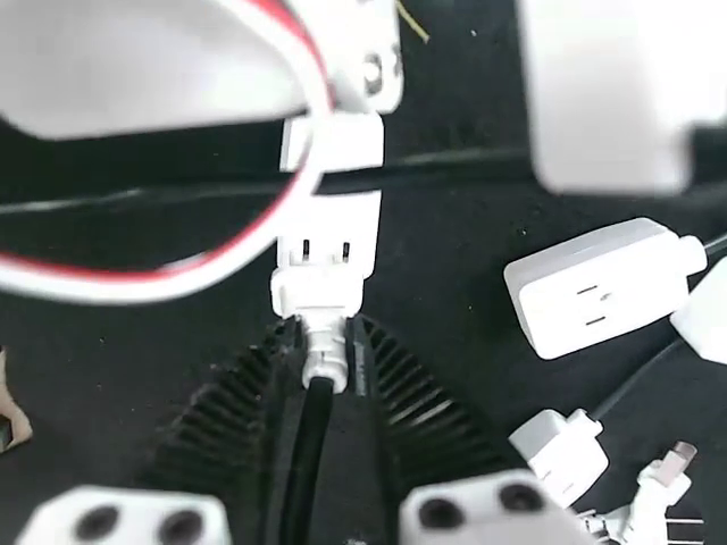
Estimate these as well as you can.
Input: How far away from the viewer does the spot at pixel <559, 413> sit?
Output: 8.0 inches
Input: what depth is the spot at pixel <707, 192> at
Output: 6.3 inches
Input: From the camera, how far is the spot at pixel <428, 323>?
Output: 7.3 inches
Input: Where along the depth axis is the spot at pixel <450, 446>, counting from the camera?
Output: 3.5 inches
